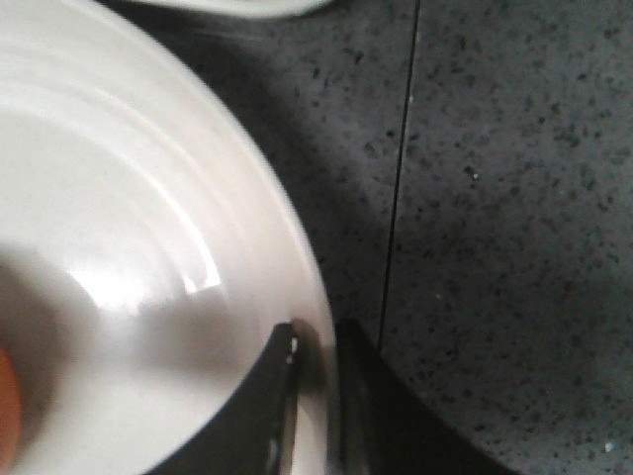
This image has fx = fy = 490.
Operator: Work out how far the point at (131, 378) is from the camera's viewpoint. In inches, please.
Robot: 5.3
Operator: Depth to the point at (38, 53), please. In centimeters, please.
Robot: 11.5
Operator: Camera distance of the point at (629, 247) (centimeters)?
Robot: 13.2
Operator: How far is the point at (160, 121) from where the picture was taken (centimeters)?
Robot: 11.8
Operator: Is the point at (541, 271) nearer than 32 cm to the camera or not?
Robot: Yes.
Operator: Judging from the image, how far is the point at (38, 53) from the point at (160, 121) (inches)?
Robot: 1.3
